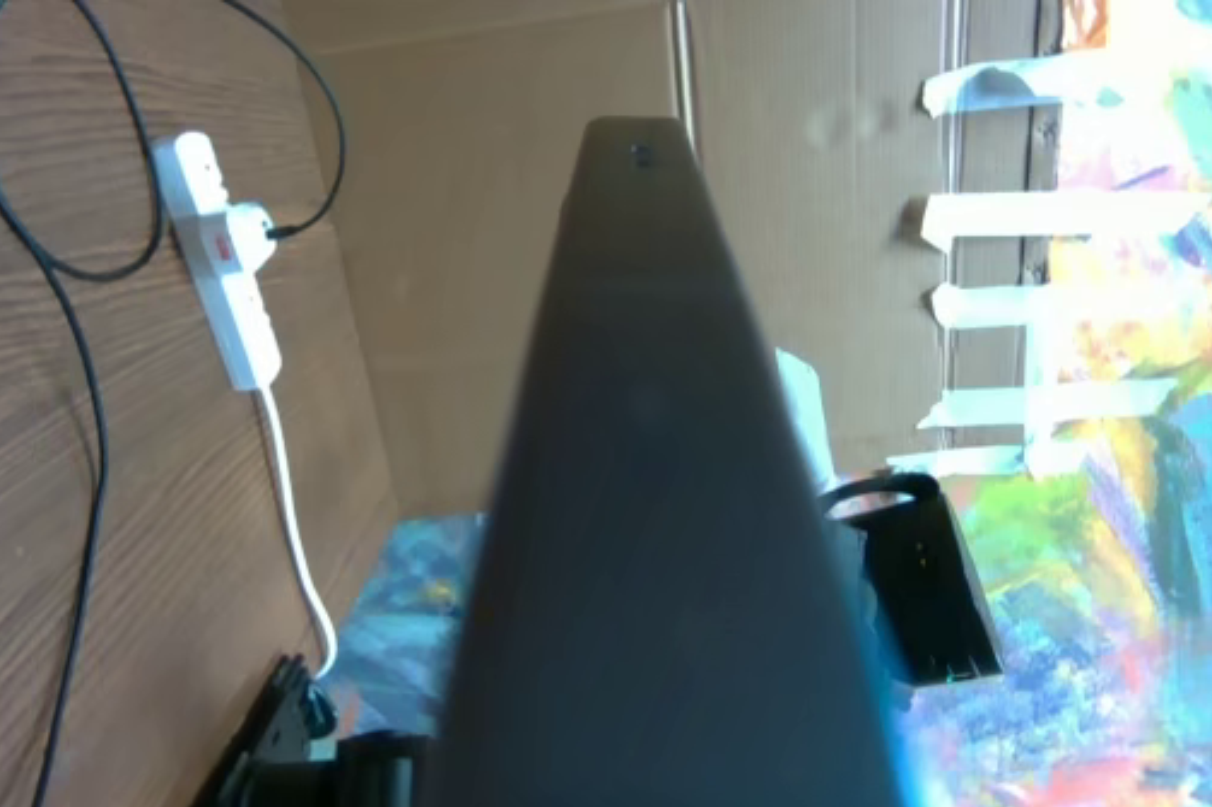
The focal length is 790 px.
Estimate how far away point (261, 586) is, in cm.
67.4
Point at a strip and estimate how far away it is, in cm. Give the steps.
Pixel: (1083, 213)
Edges: (923, 225), (1206, 203)
Apparent size = √((1206 - 923)² + (225 - 203)²) = 284 px
Actual size ≈ 33.3 cm
Depth = focal length × actual size / apparent size = 790 × 33.3 / 284 = 92.6 cm
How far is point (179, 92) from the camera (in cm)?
63.2
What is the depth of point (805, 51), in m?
0.878
